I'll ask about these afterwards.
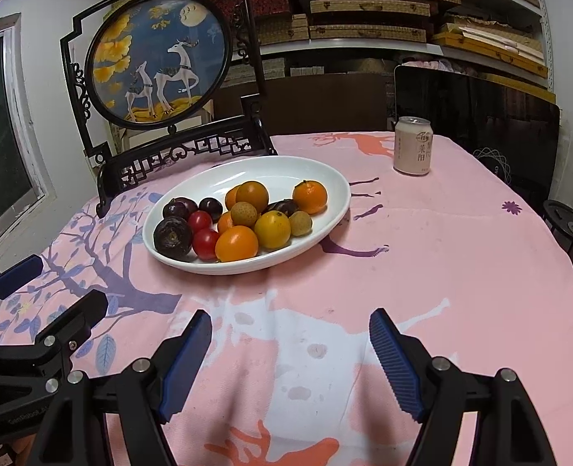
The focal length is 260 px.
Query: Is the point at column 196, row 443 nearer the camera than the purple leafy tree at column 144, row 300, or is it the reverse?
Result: point at column 196, row 443
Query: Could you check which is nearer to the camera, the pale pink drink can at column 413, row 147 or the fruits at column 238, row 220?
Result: fruits
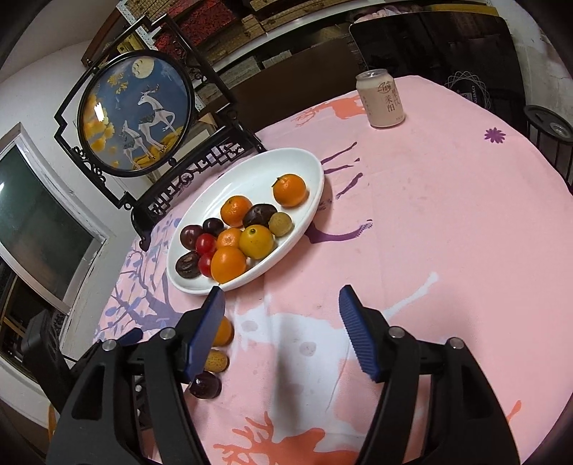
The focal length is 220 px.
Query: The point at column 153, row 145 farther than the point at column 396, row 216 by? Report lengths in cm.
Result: 22.3
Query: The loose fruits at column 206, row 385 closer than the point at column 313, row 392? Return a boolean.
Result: False
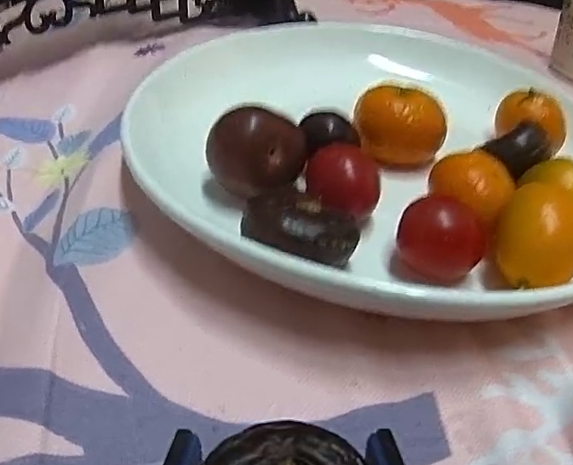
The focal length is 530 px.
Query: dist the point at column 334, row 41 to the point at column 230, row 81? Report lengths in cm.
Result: 8.3
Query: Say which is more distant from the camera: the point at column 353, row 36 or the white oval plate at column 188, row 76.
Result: point at column 353, row 36
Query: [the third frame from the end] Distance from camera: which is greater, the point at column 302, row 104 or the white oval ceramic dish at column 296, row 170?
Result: point at column 302, row 104
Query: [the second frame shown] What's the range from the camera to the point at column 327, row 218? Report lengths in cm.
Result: 23.9
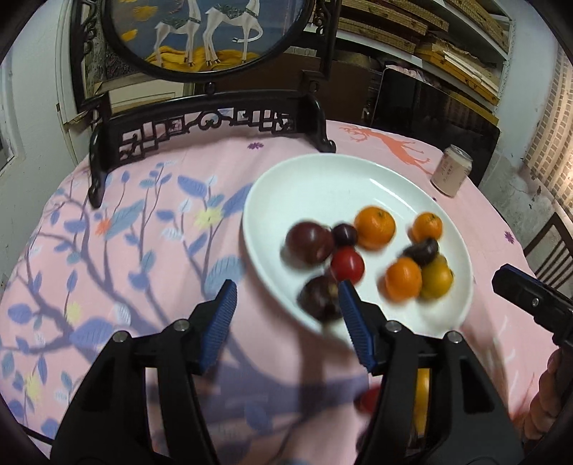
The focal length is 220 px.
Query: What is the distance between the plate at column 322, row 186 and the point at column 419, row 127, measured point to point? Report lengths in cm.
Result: 104.4
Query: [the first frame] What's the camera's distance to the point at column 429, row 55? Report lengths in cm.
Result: 84.2
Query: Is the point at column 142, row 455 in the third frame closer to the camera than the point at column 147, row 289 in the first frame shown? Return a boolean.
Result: True
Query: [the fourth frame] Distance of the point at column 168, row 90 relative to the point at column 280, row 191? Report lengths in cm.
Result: 98.7
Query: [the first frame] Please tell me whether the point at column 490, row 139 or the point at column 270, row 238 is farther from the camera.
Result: point at column 490, row 139
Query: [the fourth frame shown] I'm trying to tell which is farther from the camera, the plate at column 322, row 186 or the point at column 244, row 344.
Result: plate at column 322, row 186
